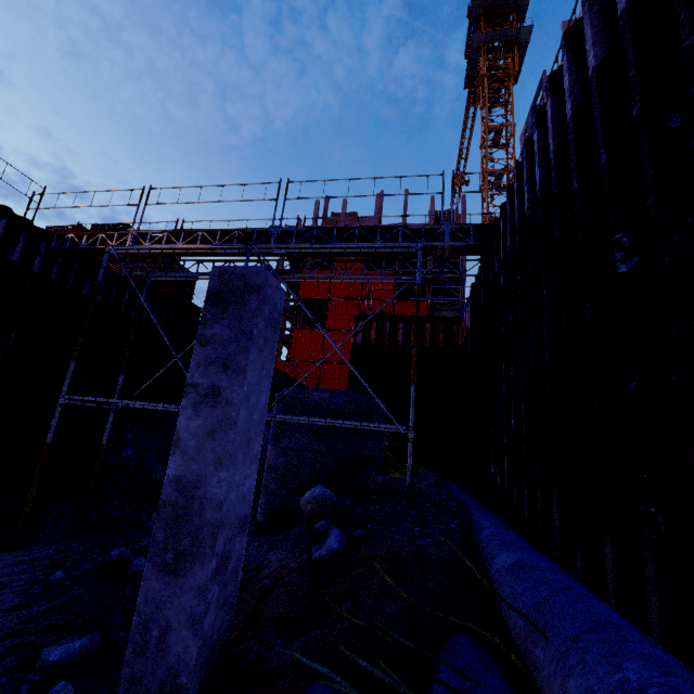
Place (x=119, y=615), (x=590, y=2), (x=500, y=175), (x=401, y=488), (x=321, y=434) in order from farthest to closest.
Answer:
1. (x=500, y=175)
2. (x=321, y=434)
3. (x=401, y=488)
4. (x=119, y=615)
5. (x=590, y=2)

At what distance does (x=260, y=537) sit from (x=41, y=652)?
3794 millimetres

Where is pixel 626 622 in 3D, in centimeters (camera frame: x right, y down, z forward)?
(155, 154, 193)

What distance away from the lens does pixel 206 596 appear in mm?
2777

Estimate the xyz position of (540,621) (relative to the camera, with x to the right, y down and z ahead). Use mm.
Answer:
(1204, 1710, 2158)

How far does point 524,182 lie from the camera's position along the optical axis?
17.6 ft

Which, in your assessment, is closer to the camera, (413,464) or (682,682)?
(682,682)

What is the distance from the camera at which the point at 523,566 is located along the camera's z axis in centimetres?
288

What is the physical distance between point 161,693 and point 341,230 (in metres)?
7.92

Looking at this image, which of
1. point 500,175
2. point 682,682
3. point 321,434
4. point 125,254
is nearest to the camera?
point 682,682

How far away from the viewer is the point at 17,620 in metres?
4.73

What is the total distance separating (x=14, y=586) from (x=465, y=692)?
23.6 feet

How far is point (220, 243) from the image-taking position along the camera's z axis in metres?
8.59

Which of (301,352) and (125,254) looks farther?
(301,352)

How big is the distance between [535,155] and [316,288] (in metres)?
39.3

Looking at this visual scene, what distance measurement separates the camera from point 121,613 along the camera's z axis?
199 inches

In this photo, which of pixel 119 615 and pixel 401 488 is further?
pixel 401 488

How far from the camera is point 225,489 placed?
9.80ft

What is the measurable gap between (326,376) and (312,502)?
1336 inches

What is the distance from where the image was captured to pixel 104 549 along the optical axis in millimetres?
7371

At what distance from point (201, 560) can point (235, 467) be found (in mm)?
746

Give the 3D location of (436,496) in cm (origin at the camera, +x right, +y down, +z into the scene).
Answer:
(160, 267, 622)

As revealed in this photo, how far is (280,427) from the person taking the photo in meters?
9.48
